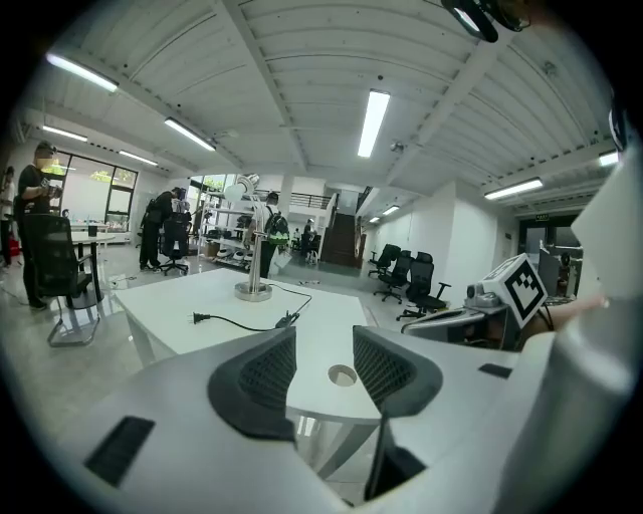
Question: How far is the point at column 394, row 307 from me, looking through this camera?
Answer: around 2.75 m

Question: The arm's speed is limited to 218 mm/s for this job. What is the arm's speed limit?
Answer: The arm's speed limit is 218 mm/s.

Question: Compute the depth of the point at column 387, row 230 in camera coordinates.
Answer: around 4.64 m

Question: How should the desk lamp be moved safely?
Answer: Grip it firmly by its stem or base and keep it upright, taking care not to snag the cord.

Question: I'd like the distance from the camera to the point at column 257, row 325.
Answer: around 0.37 m

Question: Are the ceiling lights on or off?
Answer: Switched on

Question: Would you say the point at column 303, row 141 is behind the silver desk lamp near column 253, row 292, depth-wise, from the camera's view?
Answer: yes

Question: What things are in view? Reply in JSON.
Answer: ["desk lamp", "white table", "black power cord", "office chairs", "people", "ceiling lights", "staircase", "shelves", "black-and-white square marker", "gripper fingers"]

